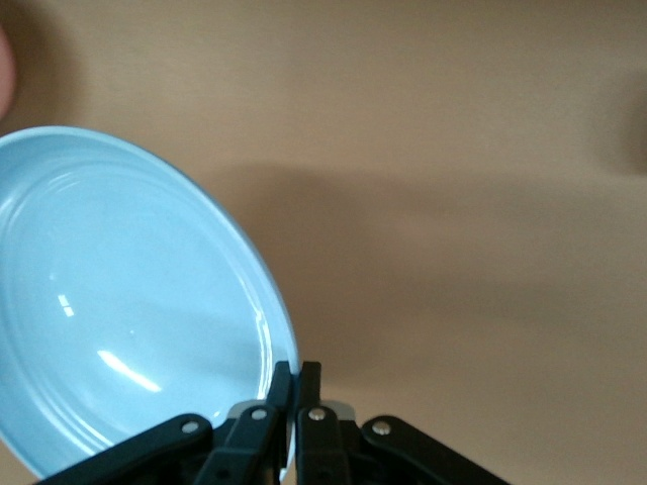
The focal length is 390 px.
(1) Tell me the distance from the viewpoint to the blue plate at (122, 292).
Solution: 16.3 cm
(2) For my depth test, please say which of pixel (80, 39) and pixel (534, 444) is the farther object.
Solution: pixel (534, 444)
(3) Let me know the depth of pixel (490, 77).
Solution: 30.0 cm
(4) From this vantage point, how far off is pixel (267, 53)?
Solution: 30.2 cm
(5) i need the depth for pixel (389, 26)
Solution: 29.4 cm
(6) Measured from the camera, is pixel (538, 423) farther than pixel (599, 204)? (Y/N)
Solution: Y
